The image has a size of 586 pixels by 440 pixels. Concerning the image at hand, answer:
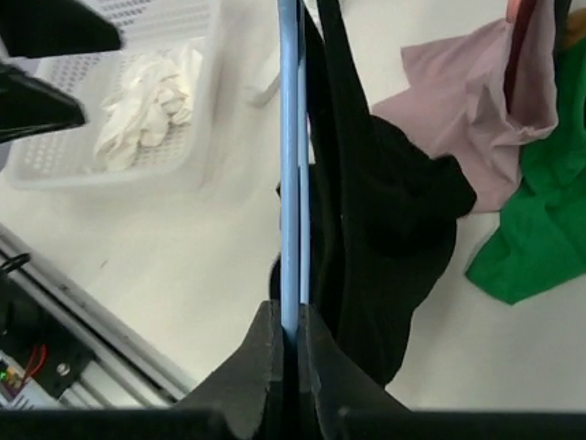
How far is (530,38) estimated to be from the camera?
401 mm

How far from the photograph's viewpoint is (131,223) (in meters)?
0.717

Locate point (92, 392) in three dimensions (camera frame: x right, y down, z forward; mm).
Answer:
(-236, 203, 621)

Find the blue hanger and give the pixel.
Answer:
[288,112]

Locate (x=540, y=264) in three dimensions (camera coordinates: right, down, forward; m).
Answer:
(0.245, 0.044, 0.524)

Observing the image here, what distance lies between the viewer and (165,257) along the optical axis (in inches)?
26.67

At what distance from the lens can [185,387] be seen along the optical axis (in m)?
0.593

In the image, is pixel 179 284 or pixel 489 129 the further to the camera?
pixel 179 284

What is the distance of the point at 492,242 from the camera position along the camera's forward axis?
0.552m

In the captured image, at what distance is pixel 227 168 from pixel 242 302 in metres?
0.191

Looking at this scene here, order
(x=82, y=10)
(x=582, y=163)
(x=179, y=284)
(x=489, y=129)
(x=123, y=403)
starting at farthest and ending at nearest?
(x=179, y=284), (x=123, y=403), (x=489, y=129), (x=582, y=163), (x=82, y=10)

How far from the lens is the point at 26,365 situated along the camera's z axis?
653 millimetres

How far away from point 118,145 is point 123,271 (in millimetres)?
191

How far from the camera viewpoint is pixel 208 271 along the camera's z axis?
2.137 ft

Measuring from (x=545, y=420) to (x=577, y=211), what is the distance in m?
0.571

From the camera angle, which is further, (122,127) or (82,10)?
(122,127)

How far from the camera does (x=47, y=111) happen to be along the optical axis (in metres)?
0.264

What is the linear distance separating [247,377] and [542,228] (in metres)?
0.504
